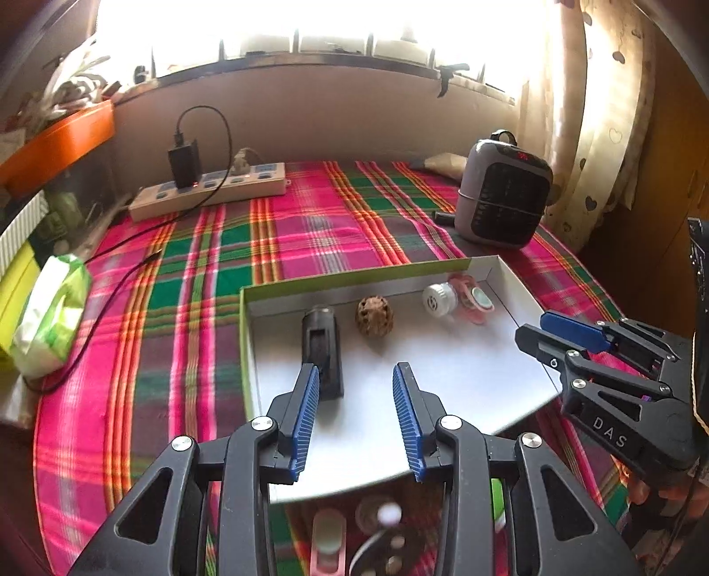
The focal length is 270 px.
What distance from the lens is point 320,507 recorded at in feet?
0.418

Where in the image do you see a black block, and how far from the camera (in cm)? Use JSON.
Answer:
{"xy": [321, 350], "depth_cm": 17.6}

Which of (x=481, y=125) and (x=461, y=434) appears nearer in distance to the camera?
(x=461, y=434)

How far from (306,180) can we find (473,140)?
1.407 feet

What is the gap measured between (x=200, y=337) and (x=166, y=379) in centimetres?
4.6

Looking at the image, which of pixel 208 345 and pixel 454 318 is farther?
pixel 454 318

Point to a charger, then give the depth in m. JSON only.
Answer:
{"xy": [184, 164], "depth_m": 0.300}

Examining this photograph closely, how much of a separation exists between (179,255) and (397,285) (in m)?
0.241

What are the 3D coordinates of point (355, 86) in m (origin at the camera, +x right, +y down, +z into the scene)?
(0.002, -0.405, 0.399)

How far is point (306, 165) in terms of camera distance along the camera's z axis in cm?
44.9

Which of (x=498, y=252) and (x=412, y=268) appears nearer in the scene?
(x=412, y=268)

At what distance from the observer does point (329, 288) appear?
0.701 feet

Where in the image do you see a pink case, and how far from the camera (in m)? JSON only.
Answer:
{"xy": [472, 301], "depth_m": 0.224}

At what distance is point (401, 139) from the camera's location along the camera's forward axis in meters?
0.498

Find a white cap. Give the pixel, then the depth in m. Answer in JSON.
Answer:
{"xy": [439, 299], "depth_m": 0.216}

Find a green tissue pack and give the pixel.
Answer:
(49, 310)

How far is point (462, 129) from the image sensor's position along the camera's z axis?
503 millimetres

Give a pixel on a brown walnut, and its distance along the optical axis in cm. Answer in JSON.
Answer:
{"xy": [375, 316], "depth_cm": 19.6}

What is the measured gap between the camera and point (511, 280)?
0.233 meters

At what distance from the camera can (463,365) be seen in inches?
7.89

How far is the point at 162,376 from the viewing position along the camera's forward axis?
168 mm

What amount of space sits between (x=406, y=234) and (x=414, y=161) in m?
0.283

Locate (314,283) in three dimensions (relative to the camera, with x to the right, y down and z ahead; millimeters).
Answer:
(-30, -13, 206)
